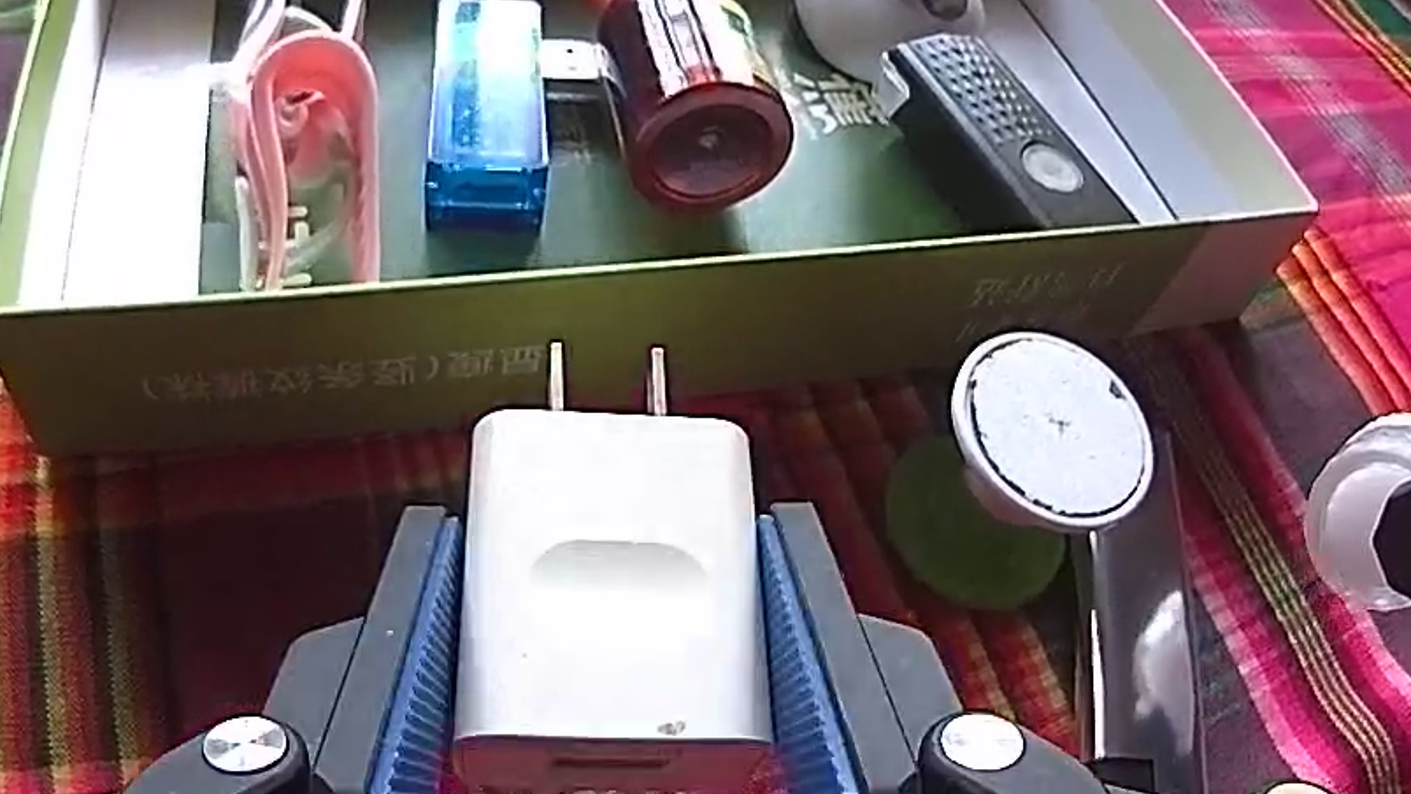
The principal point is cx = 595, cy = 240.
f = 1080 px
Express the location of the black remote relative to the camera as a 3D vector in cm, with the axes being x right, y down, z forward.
[7.7, -2.0, 19.8]
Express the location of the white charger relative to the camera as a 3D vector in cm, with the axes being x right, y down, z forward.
[0.1, 3.8, 10.3]
